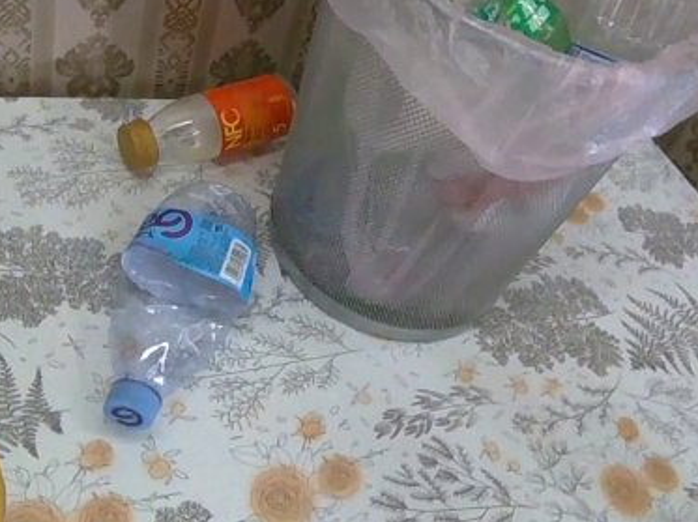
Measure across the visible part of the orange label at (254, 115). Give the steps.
Physical size ≈ 5.4 cm
Endpoints: (244, 81), (262, 140)
Size in the image = √((262 - 244)² + (140 - 81)²) = 62 px
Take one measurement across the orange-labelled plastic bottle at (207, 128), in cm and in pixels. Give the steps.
Physical size ≈ 5.4 cm
Endpoints: (199, 94), (215, 156)
Size in the image = √((215 - 199)² + (156 - 94)²) = 64 px
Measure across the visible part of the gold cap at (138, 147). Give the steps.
Physical size ≈ 4.2 cm
Endpoints: (128, 121), (148, 170)
Size in the image = √((148 - 128)² + (170 - 121)²) = 53 px
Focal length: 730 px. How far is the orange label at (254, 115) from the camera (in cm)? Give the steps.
Depth = focal length × physical size / size in the image = 730 × 5.4 / 62 = 63.6 cm
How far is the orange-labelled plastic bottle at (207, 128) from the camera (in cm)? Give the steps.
Depth = focal length × physical size / size in the image = 730 × 5.4 / 64 = 61.6 cm
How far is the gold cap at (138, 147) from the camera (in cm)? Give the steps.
Depth = focal length × physical size / size in the image = 730 × 4.2 / 53 = 57.8 cm
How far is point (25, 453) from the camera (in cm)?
42.6
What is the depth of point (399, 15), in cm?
37.3
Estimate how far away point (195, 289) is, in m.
0.507
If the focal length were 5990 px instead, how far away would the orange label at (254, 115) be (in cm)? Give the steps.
Depth = focal length × physical size / size in the image = 5990 × 5.4 / 62 = 521.7 cm
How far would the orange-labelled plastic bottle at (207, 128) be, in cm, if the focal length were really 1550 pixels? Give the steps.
Depth = focal length × physical size / size in the image = 1550 × 5.4 / 64 = 130.8 cm
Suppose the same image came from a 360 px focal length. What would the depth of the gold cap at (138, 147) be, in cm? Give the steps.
Depth = focal length × physical size / size in the image = 360 × 4.2 / 53 = 28.5 cm
